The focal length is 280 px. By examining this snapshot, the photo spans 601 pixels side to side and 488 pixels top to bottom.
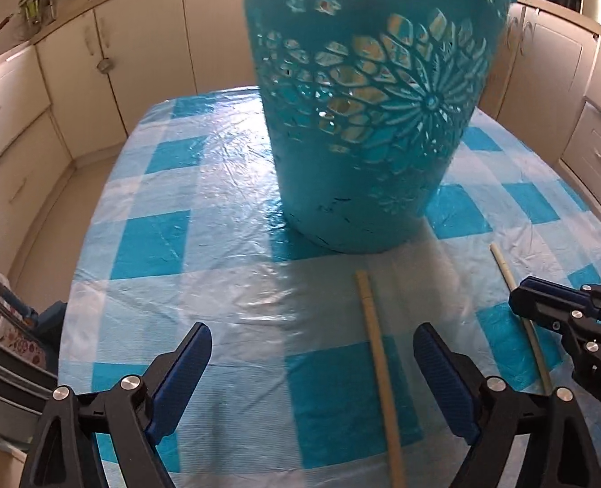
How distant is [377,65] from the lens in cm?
7.4

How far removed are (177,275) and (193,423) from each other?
0.086 m

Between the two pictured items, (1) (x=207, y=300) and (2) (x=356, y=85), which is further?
(1) (x=207, y=300)

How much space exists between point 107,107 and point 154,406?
1.284 metres

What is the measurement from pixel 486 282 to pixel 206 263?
6.88 inches

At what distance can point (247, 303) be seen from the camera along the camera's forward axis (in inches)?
5.60

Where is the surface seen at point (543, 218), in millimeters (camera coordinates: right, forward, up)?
(225, 181, 26)

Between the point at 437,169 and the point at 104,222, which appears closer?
the point at 437,169

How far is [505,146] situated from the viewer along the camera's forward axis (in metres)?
0.257

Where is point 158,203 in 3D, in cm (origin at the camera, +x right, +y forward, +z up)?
(-11.1, 19.4, 3.2)

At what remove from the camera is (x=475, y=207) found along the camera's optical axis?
189 mm

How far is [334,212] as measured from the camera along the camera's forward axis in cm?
13.9

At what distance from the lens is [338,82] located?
0.274ft

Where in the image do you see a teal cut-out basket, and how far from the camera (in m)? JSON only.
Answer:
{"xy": [371, 116], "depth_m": 0.091}

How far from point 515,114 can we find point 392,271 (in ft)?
3.226

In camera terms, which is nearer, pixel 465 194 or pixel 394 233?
pixel 394 233

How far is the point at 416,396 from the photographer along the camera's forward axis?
10.7 cm

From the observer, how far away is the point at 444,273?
15.1 centimetres
